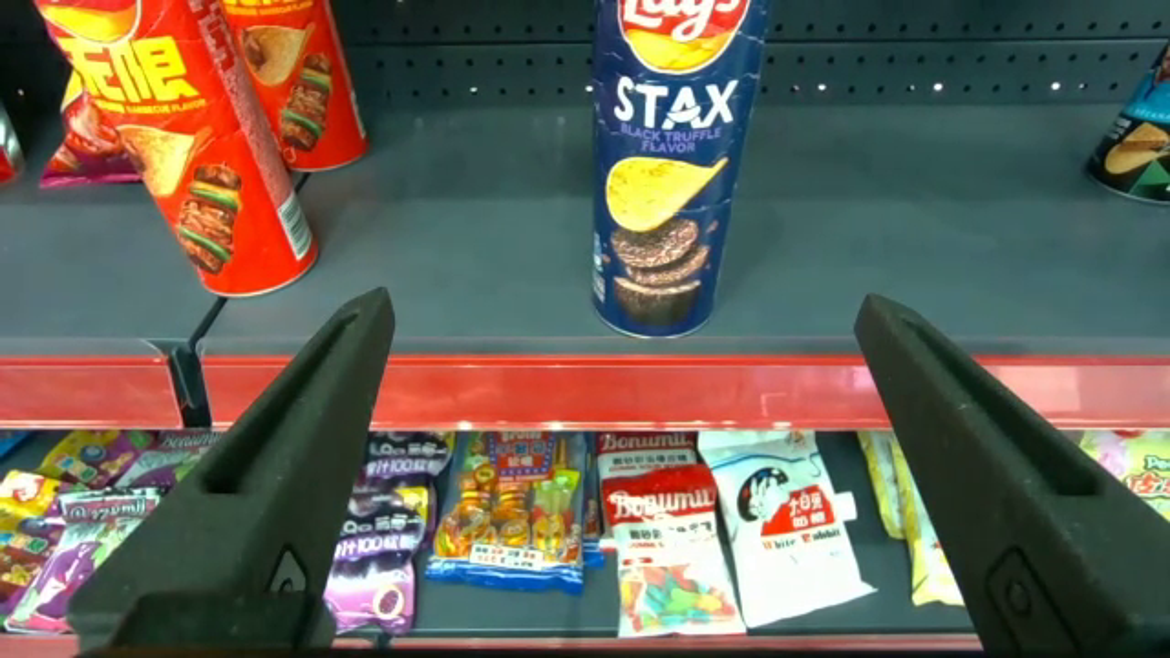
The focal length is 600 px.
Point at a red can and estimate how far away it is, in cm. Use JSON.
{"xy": [148, 48], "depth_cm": 24.9}
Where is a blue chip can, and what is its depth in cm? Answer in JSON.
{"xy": [1130, 156], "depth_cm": 39.3}
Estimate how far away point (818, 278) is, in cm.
33.7
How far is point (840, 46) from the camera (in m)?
0.476
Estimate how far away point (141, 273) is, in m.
0.352
